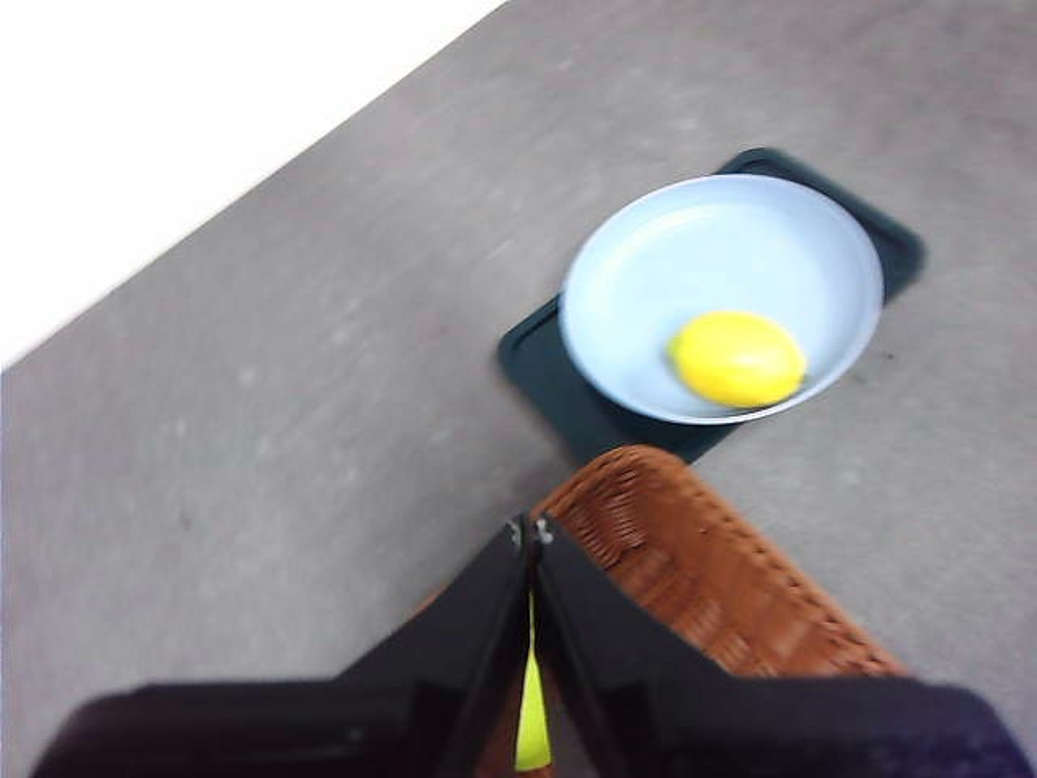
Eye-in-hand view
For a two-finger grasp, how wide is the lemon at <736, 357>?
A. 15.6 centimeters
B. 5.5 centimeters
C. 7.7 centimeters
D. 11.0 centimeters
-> C
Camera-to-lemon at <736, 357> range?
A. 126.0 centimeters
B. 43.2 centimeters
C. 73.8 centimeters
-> B
